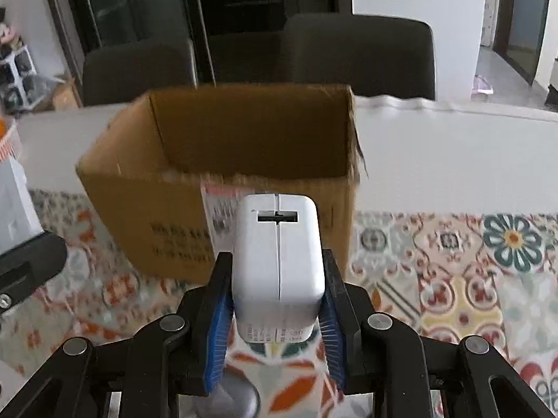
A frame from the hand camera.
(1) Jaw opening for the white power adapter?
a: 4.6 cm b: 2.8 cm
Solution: b
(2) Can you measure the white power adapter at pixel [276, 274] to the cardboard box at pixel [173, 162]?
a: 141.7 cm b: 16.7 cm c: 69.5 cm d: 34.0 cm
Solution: d
